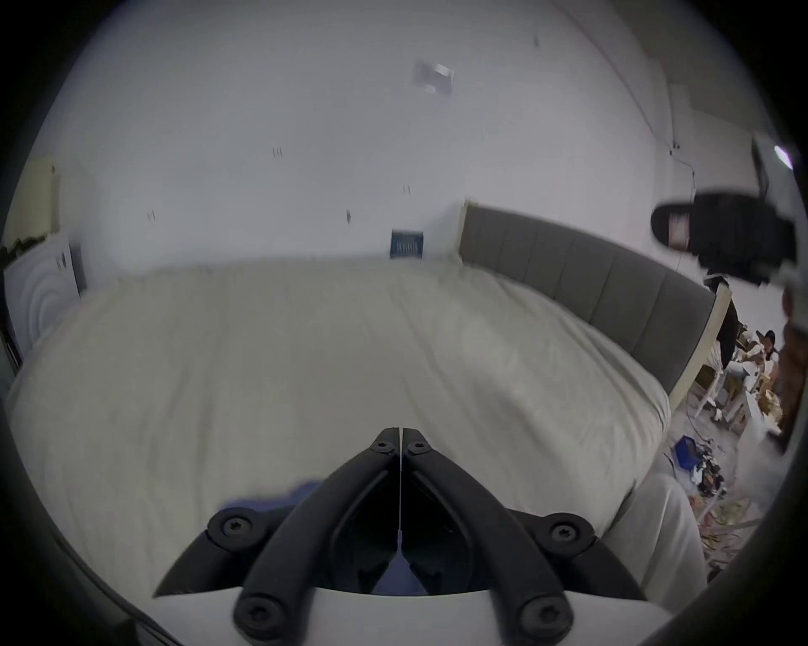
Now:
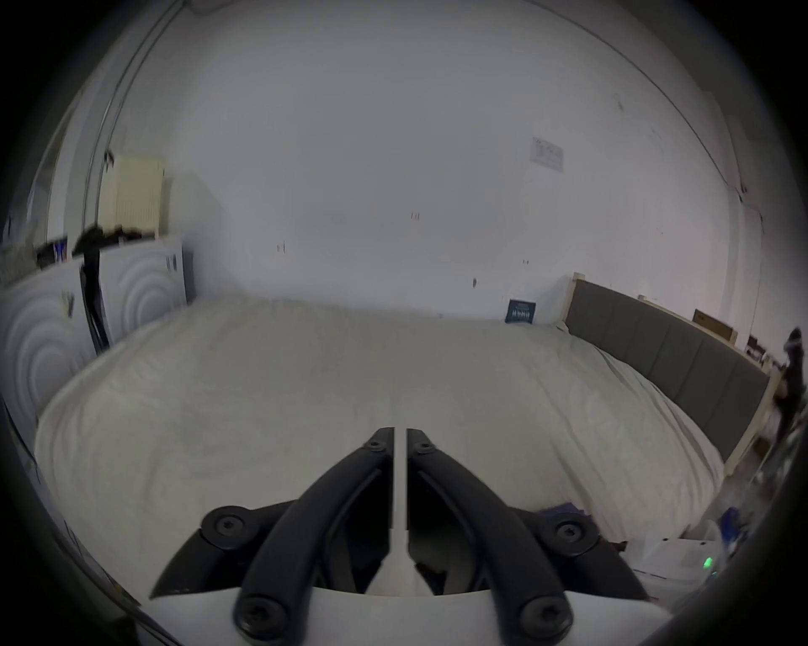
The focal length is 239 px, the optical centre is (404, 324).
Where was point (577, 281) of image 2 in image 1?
[469, 207]
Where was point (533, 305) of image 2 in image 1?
[420, 236]
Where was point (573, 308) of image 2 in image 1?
[465, 236]
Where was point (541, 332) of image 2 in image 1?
[427, 261]
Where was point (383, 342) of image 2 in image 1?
[230, 289]
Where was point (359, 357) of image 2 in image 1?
[198, 307]
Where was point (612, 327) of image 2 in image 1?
[506, 248]
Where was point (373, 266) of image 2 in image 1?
[237, 215]
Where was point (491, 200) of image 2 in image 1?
[363, 128]
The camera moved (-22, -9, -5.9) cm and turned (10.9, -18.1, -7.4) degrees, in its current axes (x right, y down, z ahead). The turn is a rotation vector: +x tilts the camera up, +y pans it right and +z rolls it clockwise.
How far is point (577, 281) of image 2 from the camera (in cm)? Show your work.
Match in image 1: (469, 207)
Lens distortion: too large to triangulate
Depth ≈ 107.5 cm
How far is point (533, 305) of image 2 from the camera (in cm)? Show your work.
Match in image 1: (420, 236)
Lens distortion: too large to triangulate
Depth ≈ 121.5 cm
